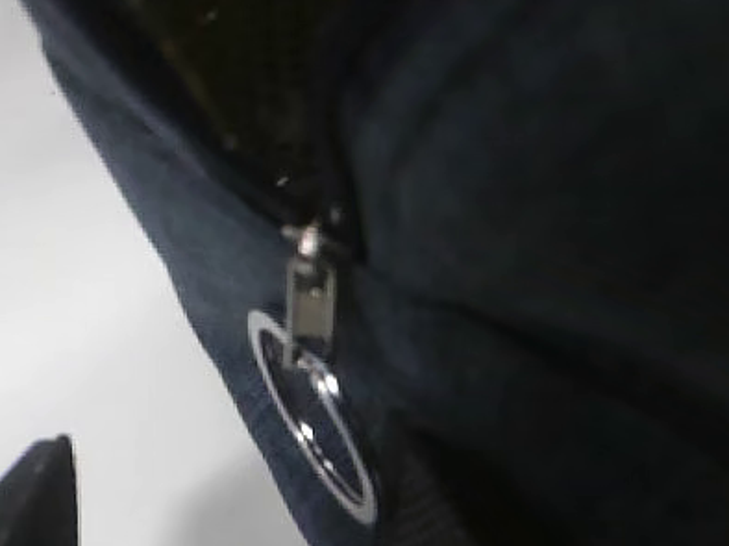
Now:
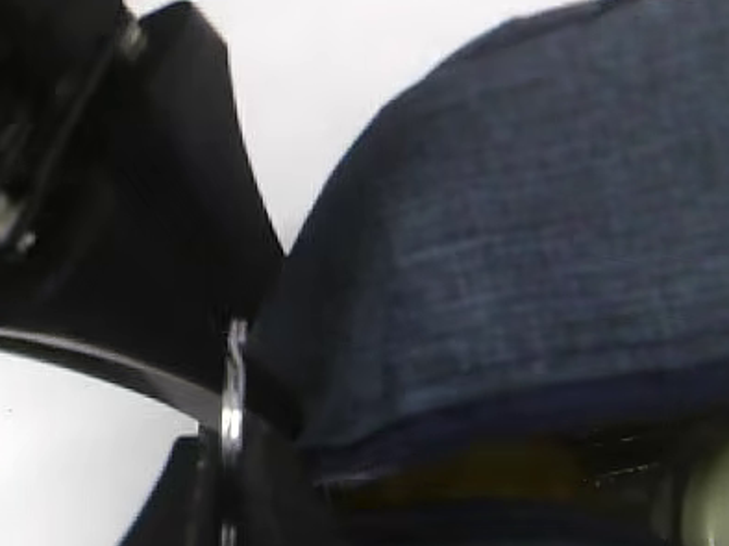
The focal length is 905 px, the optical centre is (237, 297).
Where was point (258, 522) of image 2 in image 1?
on the gripper
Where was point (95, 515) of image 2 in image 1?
[13, 370]
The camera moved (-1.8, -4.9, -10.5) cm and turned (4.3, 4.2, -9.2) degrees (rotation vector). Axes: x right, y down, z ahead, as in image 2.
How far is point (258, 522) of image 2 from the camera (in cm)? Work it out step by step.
Same point in image 1: it moves with the camera, so can't triangulate
Depth by eye ~ 9.3 cm
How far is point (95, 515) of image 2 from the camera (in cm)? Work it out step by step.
Same point in image 1: (13, 370)
Lens distortion: small
Corrected for the turn = (13, 370) rotated by (-4.3, -4.2, 9.2) degrees = (-75, 398)
Shift in x = -75 - 95 = -170 px
Pixels from centre = -75 - 237 = -312 px
Depth = (focal length * move right - pixels from centre * move ahead) / shift = (905 * (-1.8) - (-312) * (-10.5)) / (-170) = (-1629 - 3276) / (-170) = -4905 / (-170) = 28.9 cm
